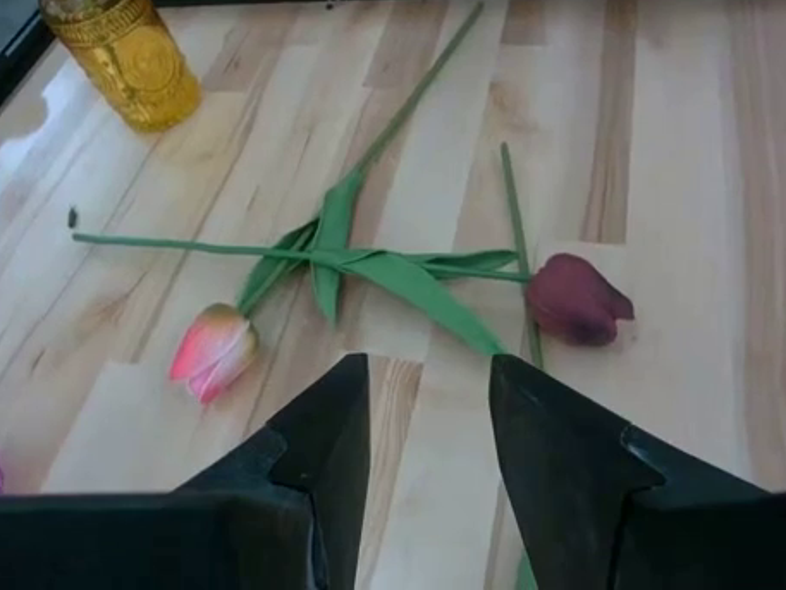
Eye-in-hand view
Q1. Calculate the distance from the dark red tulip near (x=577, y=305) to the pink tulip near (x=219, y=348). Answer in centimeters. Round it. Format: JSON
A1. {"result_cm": 17}

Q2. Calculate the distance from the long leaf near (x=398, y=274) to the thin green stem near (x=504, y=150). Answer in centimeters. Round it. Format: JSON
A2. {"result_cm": 11}

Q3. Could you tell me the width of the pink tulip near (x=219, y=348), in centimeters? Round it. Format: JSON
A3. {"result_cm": 4}

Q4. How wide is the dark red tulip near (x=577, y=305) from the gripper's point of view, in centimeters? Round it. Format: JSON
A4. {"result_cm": 4}

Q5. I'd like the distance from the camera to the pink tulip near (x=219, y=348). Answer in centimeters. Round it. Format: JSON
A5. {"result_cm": 26}

